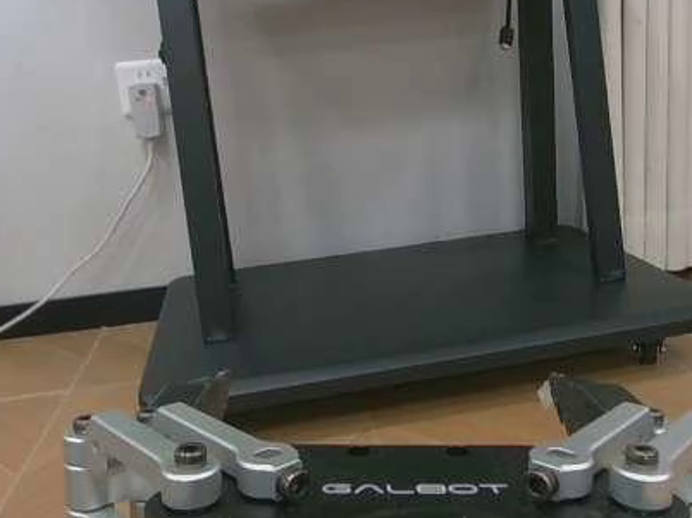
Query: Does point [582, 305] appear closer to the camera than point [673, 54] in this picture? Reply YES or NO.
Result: YES
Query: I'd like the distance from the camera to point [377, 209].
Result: 117.0 centimetres
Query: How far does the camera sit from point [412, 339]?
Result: 80.3 centimetres
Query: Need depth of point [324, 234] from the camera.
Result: 117.1 centimetres
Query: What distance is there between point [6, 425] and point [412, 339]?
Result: 52.9 centimetres
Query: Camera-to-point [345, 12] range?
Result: 107.3 centimetres
